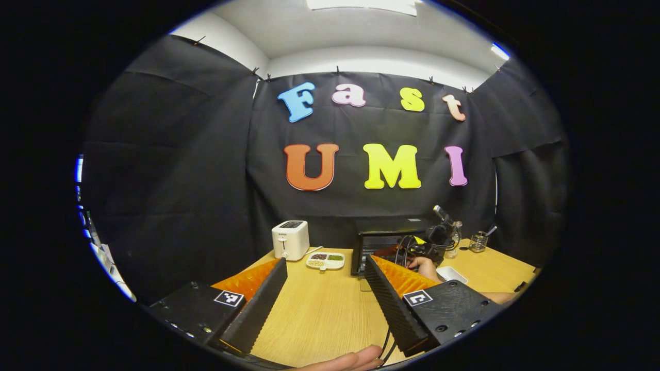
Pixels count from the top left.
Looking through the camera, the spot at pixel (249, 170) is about 85.9 cm away.
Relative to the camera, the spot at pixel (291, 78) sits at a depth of 91.9 cm.
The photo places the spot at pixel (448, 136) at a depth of 81.0 cm.
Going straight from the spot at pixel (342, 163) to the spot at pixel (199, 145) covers 73.6 cm.
